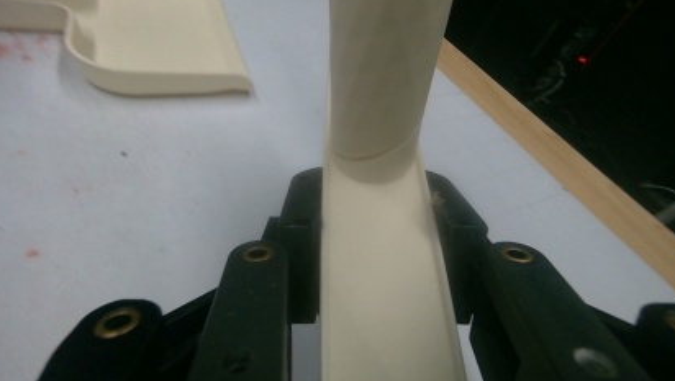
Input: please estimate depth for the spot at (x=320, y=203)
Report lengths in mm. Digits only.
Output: 91
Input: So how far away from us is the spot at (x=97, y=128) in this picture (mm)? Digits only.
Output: 193
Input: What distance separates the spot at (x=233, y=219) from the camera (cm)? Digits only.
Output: 17.7
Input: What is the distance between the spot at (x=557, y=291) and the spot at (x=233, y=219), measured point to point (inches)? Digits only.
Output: 5.8
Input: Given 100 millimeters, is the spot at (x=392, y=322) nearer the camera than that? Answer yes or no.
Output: yes
